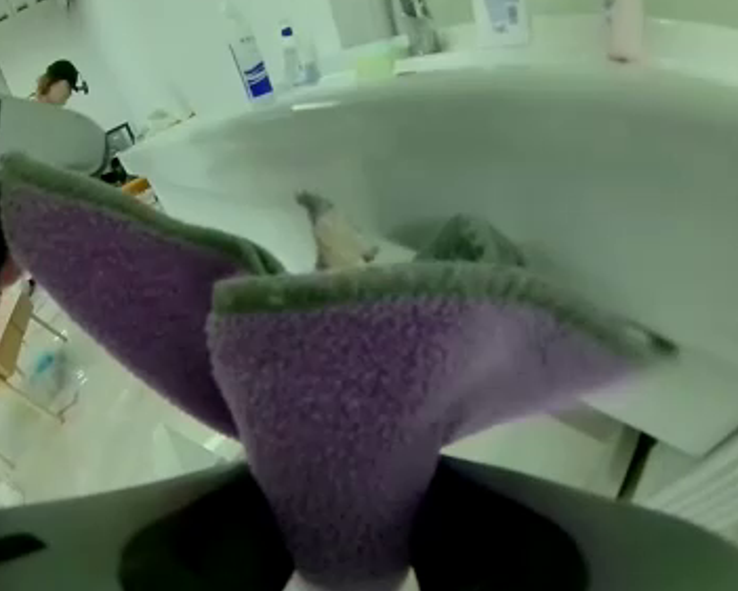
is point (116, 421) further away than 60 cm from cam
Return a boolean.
true
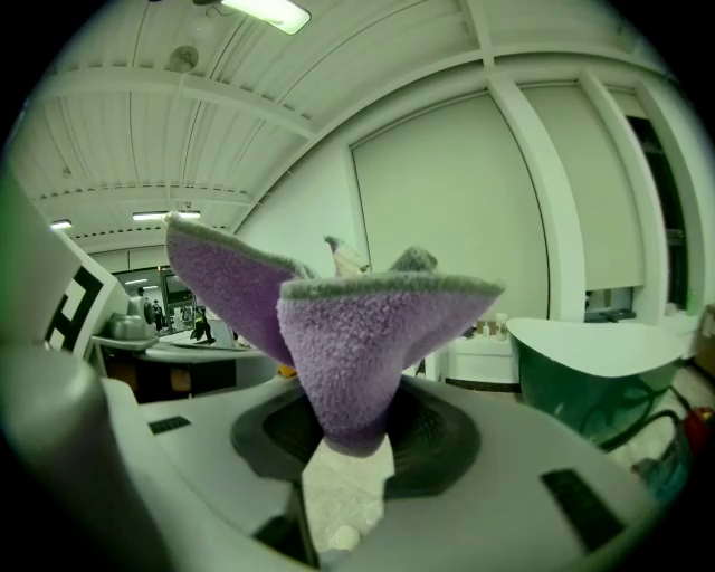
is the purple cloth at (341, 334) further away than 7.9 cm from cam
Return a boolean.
false
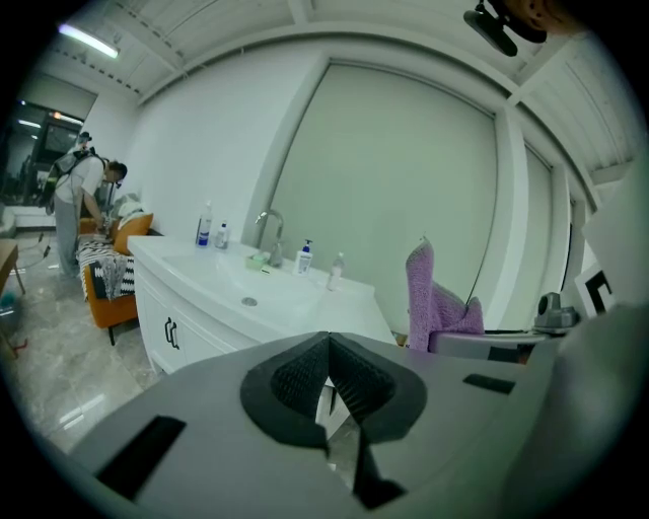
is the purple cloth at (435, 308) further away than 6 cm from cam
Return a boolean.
true
